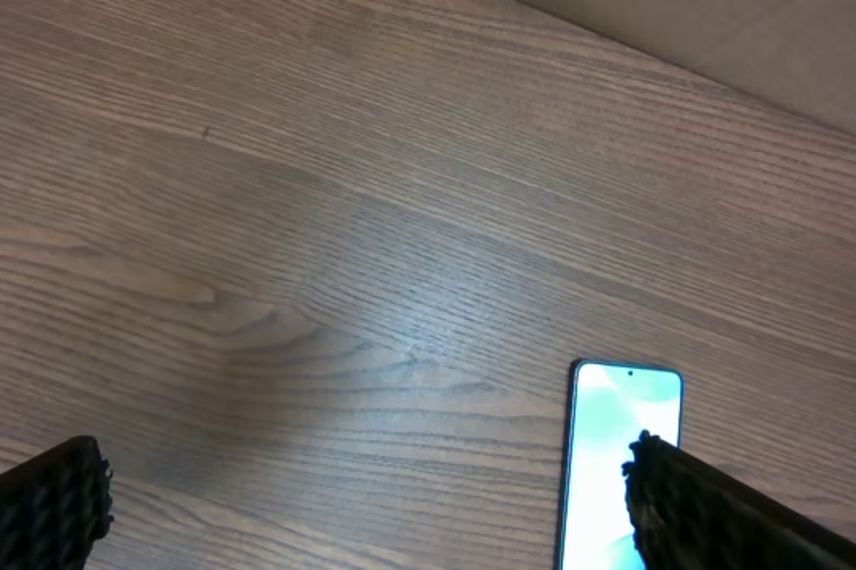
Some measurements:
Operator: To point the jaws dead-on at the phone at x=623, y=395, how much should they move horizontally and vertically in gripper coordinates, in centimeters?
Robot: 17.5cm right, 13.8cm down.
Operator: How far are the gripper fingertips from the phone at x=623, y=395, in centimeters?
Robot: 29.8cm.
